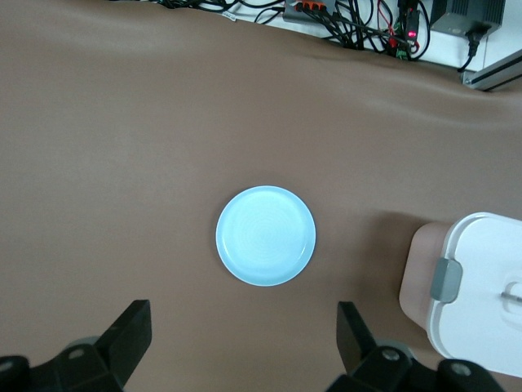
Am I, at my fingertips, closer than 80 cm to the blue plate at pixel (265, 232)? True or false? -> true
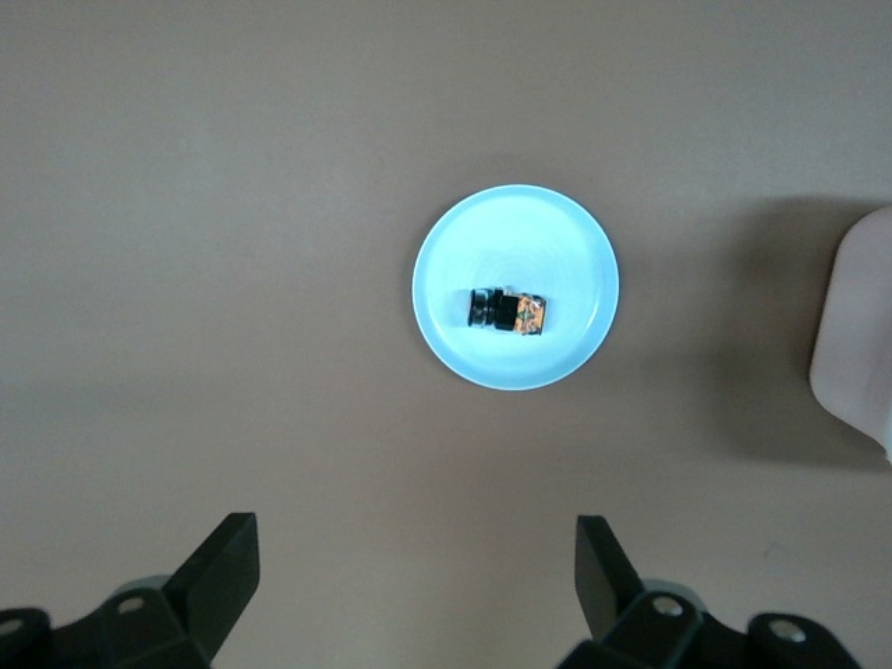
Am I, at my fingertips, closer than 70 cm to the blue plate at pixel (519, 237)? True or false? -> true
